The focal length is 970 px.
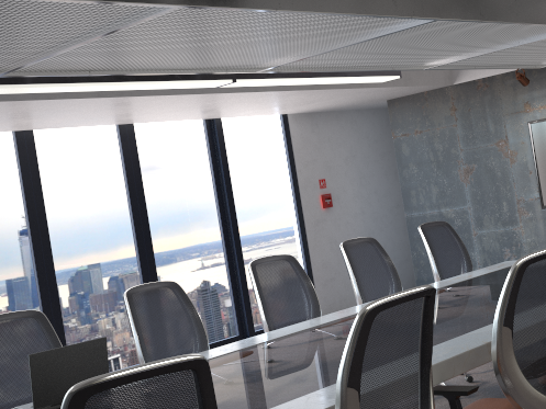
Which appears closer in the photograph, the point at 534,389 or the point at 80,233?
the point at 534,389

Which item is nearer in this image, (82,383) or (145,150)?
(82,383)

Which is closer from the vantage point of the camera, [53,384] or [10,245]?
[53,384]

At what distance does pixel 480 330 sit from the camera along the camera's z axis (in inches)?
184

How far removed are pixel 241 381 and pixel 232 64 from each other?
5.96 ft

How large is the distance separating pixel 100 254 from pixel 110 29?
20.2ft

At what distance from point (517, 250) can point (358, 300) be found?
165 inches

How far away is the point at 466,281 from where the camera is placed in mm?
6934

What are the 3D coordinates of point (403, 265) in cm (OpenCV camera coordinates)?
(174, 82, 1293)

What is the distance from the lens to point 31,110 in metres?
7.85

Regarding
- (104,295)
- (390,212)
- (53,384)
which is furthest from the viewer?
(390,212)

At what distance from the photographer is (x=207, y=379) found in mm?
2712

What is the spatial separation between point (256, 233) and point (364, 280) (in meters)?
4.27

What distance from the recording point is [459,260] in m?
7.87

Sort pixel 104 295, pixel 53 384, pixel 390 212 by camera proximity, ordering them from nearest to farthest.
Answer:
pixel 53 384 < pixel 104 295 < pixel 390 212

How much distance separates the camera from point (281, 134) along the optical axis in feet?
38.3

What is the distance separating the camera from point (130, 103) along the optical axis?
27.4 feet

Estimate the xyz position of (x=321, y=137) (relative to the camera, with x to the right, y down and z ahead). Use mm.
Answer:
(602, -833, 12097)

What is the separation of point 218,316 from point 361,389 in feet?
24.8

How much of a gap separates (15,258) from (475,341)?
5851 millimetres

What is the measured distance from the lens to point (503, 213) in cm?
1069

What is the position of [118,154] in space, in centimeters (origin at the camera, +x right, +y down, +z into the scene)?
(-157, -52, 1014)

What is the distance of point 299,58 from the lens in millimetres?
5437
